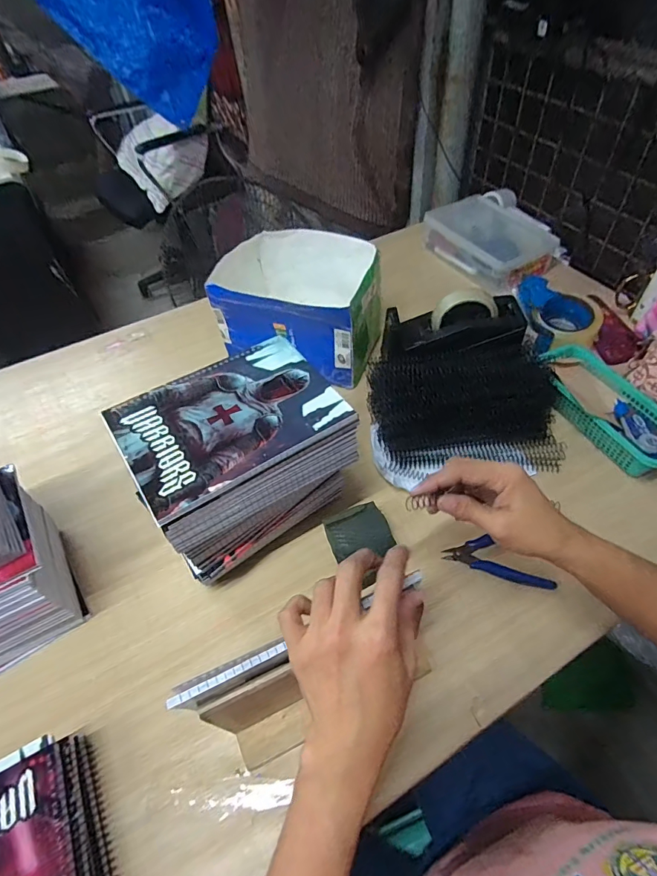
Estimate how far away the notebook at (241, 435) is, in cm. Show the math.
Edges: (129, 474), (323, 377)
Actual span ≈ 20.2 cm
Span in pixels = √((323 − 129)² + (474 − 377)²) = 217 px
Focal length ≈ 420 px
Depth = focal length × actual span / span in pixels = 420 × 20.2 / 217 = 39.1 cm
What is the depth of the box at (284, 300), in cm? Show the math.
Edges: (208, 301), (382, 301)
Actual span ≈ 26.9 cm
Span in pixels = 382 − 208 = 174 px
Depth = focal length × actual span / span in pixels = 420 × 26.9 / 174 = 64.9 cm
